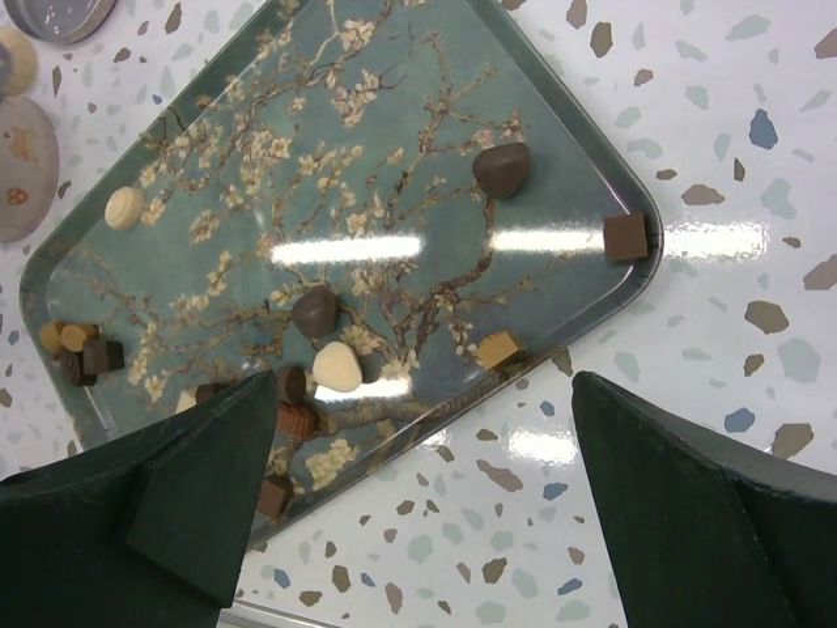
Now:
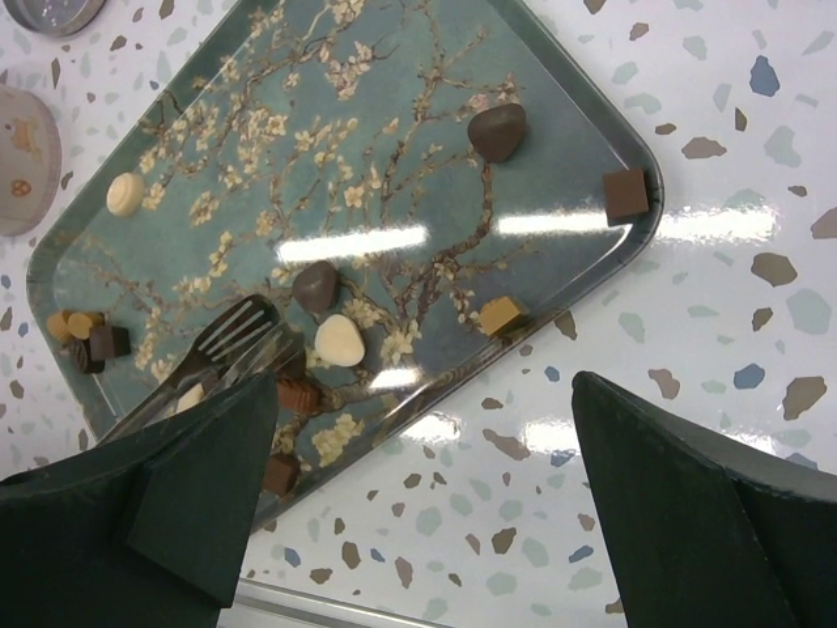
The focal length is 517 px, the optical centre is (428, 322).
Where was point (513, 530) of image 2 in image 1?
[503, 560]
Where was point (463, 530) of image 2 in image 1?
[454, 558]
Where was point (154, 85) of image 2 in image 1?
[158, 100]
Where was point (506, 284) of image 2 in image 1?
[505, 319]
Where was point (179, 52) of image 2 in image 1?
[184, 69]
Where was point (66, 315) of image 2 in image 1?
[59, 327]
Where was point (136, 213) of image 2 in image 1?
[135, 227]
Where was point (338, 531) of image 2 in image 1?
[329, 555]
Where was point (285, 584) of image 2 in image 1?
[274, 605]
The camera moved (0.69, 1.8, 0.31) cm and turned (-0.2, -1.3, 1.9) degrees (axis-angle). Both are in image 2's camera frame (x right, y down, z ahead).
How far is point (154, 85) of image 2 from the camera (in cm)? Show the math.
Same point in image 1: (158, 100)
Lens distortion: small
With the camera's turn undone = (158, 100) rotated by (0.2, 1.3, -1.9) degrees = (165, 109)
Shift in y = 109 − 85 = 24 px
Pixels from centre = 109 − 322 = -213 px
Depth = (focal length × move down − pixels from centre × move ahead) ÷ shift = (517 × 1.8 − (-213) × 0.31) ÷ 24 = (930.6 − (-66.03)) ÷ 24 = 996.63 ÷ 24 = 41.5 cm
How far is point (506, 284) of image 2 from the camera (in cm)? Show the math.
Same point in image 1: (505, 319)
Lens distortion: small
With the camera's turn undone = (505, 319) rotated by (0.2, 1.3, -1.9) degrees = (517, 314)
Shift in y = 314 − 284 = 30 px
Pixels from centre = 314 − 322 = -8 px
Depth = (focal length × move down − pixels from centre × move ahead) ÷ shift = (517 × 1.8 − (-8) × 0.31) ÷ 30 = (930.6 − (-2.48)) ÷ 30 = 933.08 ÷ 30 = 31.1 cm
